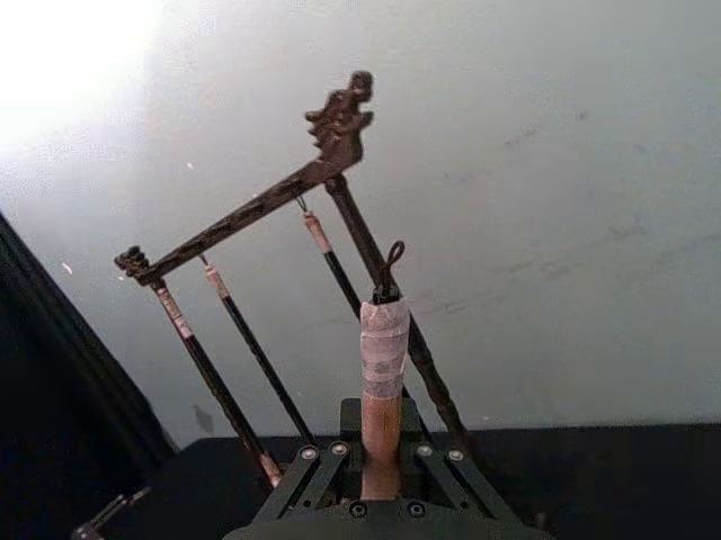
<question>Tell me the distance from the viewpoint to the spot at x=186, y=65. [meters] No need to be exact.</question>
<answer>Around 0.51 m.</answer>
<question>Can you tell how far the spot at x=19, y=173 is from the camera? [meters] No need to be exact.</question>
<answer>Maybe 0.84 m.</answer>
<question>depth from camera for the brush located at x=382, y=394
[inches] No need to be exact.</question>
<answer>The brush located at x=382, y=394 sits about 5 in away.</answer>
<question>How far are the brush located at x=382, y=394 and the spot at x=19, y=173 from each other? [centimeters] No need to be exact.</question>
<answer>99 cm or so.</answer>
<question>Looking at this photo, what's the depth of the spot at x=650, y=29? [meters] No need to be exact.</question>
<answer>Depth: 0.29 m.</answer>
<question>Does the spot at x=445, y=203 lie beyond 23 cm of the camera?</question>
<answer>yes</answer>
